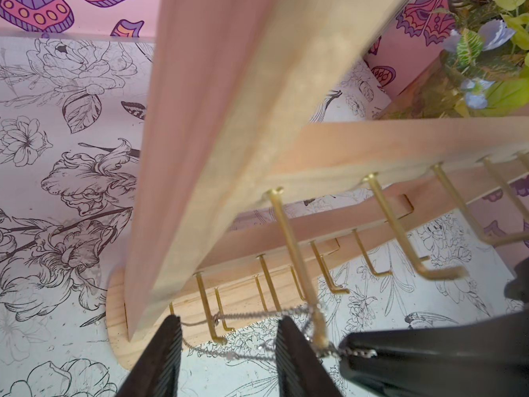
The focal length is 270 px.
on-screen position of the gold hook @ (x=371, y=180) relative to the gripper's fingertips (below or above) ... Above.
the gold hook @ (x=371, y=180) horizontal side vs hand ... Right.
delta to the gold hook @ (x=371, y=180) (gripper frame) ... Right: 4.7 cm / up: 4.8 cm / forward: 1.7 cm.
